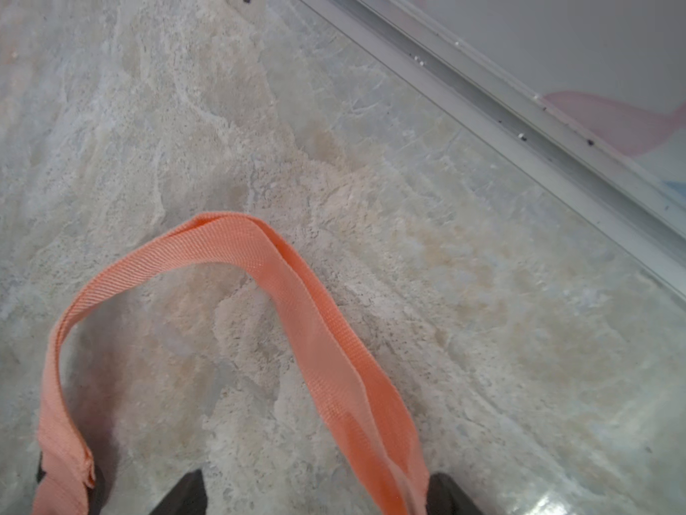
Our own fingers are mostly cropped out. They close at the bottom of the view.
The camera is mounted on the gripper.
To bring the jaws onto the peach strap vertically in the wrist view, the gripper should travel 4.0 centimetres up.
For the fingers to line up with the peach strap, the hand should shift 2.9 centimetres to the left.
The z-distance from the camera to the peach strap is 14.8 centimetres.
